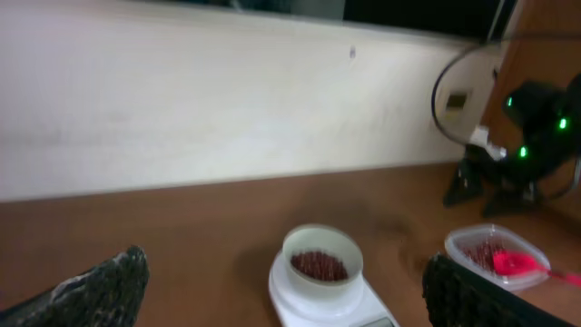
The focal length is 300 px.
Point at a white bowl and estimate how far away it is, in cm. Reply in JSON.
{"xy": [311, 237], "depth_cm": 48.5}
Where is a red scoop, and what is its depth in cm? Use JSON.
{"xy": [513, 262], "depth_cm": 50.3}
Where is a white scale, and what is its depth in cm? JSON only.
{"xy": [358, 310], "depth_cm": 41.9}
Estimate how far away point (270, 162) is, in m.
0.763
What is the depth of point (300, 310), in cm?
40.1
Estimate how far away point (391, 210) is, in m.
0.696
